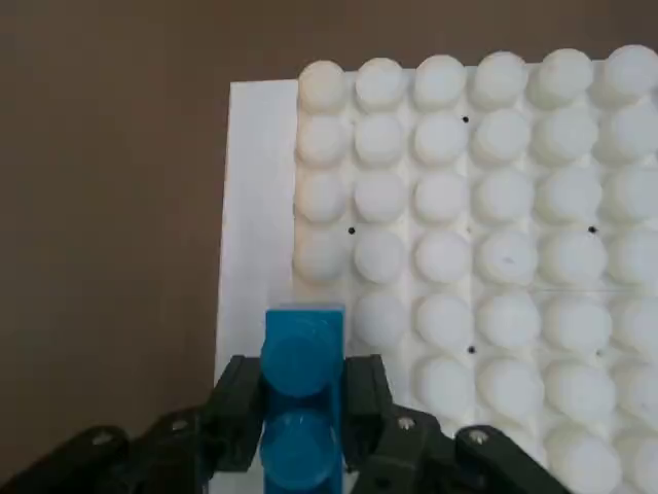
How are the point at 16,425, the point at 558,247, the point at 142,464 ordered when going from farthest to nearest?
the point at 16,425, the point at 558,247, the point at 142,464

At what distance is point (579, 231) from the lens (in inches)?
7.60

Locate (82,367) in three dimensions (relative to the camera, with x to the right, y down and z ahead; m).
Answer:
(-0.151, 0.071, 0.239)

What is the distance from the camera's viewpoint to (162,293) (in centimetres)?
23.9

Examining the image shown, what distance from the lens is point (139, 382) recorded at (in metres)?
0.234

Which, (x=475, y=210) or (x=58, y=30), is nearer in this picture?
(x=475, y=210)

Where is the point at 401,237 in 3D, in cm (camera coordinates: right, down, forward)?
(3.6, -0.7, 20.5)

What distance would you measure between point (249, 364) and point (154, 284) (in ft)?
0.429

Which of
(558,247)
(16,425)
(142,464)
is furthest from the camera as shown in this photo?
(16,425)

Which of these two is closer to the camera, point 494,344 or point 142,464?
point 142,464

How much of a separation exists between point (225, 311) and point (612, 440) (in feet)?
0.683

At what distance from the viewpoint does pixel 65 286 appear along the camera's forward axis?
0.247m

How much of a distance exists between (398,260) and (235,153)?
0.118 m

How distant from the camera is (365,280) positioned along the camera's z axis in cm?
20.4

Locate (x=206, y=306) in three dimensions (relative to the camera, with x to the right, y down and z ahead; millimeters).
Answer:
(-74, 32, 234)

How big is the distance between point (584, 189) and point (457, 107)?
0.253 ft

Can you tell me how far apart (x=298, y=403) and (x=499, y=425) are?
11.4 cm

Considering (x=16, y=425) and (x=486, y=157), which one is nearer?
(x=486, y=157)

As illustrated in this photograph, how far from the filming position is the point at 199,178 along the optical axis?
0.806 feet

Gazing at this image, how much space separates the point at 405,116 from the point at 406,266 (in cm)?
8.1

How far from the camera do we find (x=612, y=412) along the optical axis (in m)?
0.188

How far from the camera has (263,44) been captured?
10.03 inches

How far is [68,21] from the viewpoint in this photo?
27.3cm
